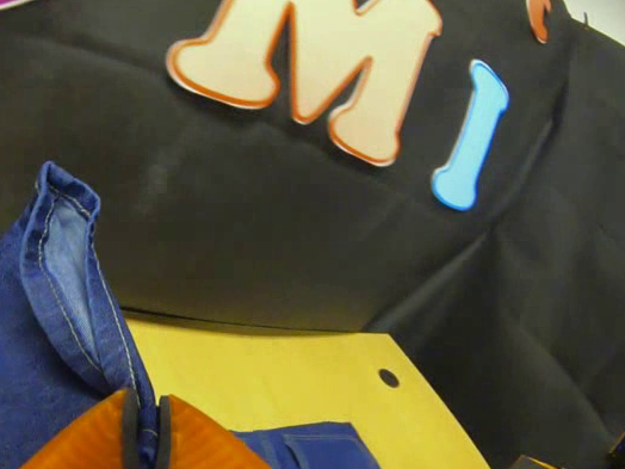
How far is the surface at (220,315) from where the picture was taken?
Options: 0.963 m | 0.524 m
0.524 m
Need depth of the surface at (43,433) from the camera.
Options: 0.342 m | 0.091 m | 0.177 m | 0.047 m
0.091 m
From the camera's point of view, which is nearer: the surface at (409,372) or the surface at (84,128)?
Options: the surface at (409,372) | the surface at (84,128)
the surface at (84,128)
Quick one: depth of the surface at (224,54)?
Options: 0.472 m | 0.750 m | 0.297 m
0.297 m
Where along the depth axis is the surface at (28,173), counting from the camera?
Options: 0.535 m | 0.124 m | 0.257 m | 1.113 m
0.257 m
